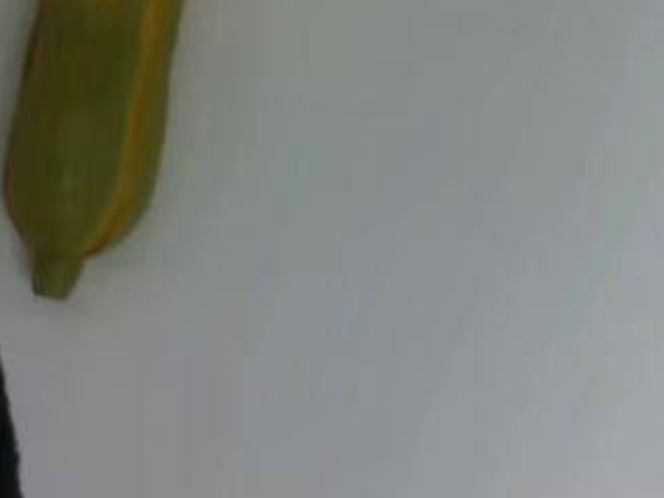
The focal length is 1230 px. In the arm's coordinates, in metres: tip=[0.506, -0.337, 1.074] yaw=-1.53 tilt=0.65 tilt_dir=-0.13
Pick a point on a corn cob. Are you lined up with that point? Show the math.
Corn cob: pixel (105, 21)
Going straight down, the gripper lands at: (395, 431)
Gap right in the image ≈ -0.103 m
Gap up in the image ≈ 0.136 m
Image right, in the arm's axes = (cos(yaw), sin(yaw)) = (cos(-1.53), sin(-1.53)) = (0.041, -0.999)
Image up, in the arm's axes = (-sin(yaw), cos(yaw)) = (0.999, 0.041)
Move = gap right × image right + gap up × image up = -0.103 × (0.041, -0.999) + 0.136 × (0.999, 0.041) = (0.132, 0.108) m
New position = tip + move = (0.506, -0.337) + (0.132, 0.108) = (0.638, -0.229) m
Length of the move = √(0.132² + 0.108²) = 0.171 m
Lined up (within 0.02 m)? 0.171 ≥ 0.02, so no
